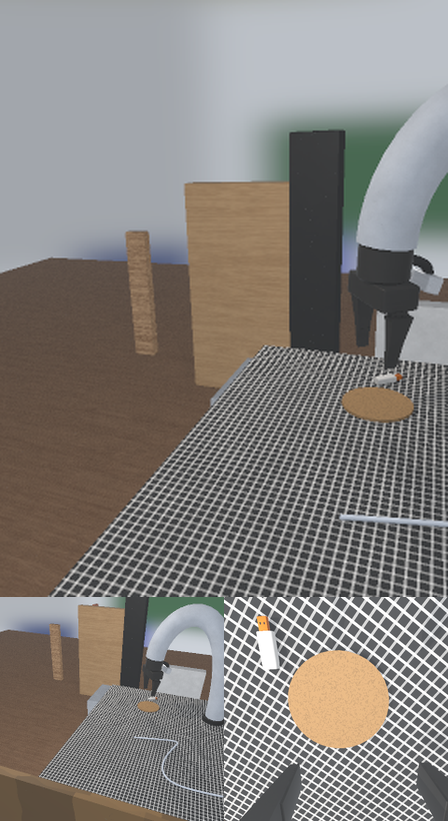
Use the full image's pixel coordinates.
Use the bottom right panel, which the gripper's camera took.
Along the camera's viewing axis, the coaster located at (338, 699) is 17.6 cm out.
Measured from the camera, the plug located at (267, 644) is 16.1 cm away.
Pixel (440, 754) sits 18.6 cm from the camera.
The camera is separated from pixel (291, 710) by 18.5 cm.
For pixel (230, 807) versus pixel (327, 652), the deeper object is pixel (230, 807).
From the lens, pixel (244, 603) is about 16.2 cm away.
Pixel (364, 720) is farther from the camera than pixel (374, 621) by 2.5 cm.
